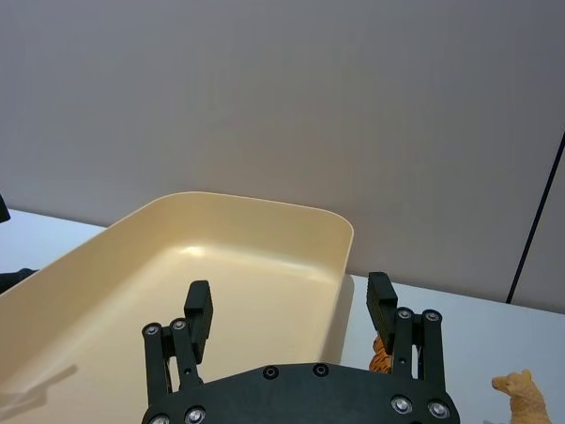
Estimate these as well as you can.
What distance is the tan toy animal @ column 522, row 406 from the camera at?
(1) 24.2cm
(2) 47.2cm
(1) 24.2cm
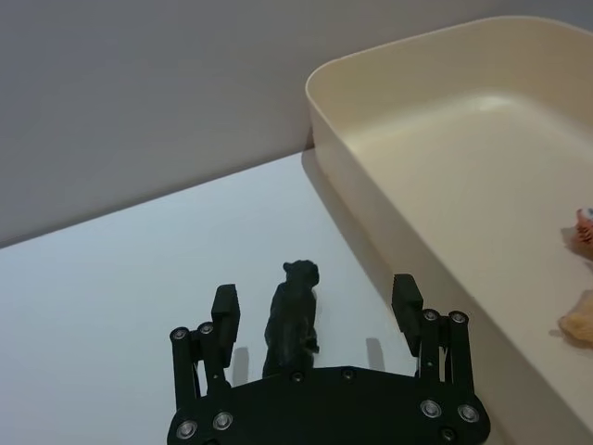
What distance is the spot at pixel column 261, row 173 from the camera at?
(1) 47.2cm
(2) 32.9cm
(2) 32.9cm
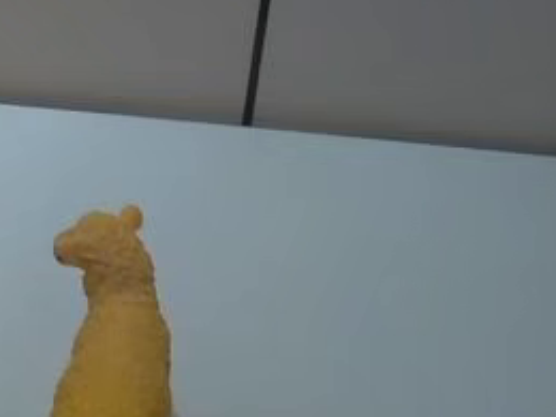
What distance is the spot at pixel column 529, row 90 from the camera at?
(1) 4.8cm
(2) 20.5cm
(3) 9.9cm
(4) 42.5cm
(4) 42.5cm
